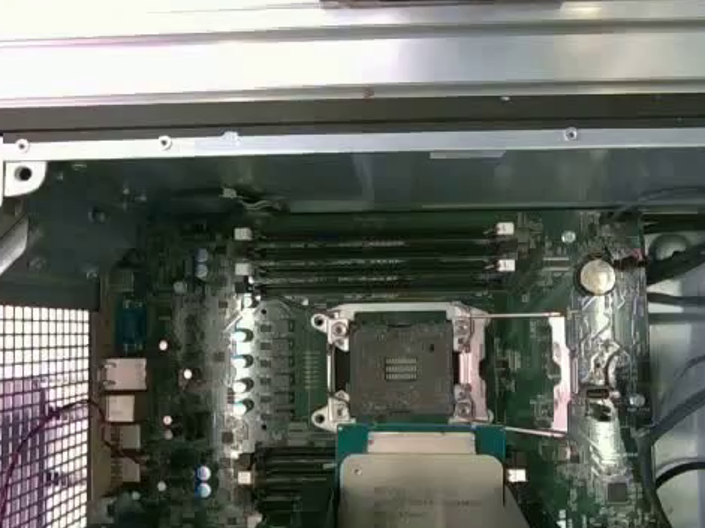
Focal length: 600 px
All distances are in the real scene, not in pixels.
The distance from point 367,20 to point 174,219 is 17.8 centimeters.
The camera depth at point 92,87 is 39.4 centimeters.
The estimated distance from point 92,87 to point 596,138 is 32.6 centimeters.
Between point 596,138 and point 488,86, the one that lies farther from the camera is point 488,86.
The real-world distance between point 488,86 and point 219,507 is approximately 30.4 centimeters.
Relative to the camera, point 367,20 sits at a depth of 38.8 centimeters.
Measured from the camera, point 404,225 is 34.6 centimeters away.
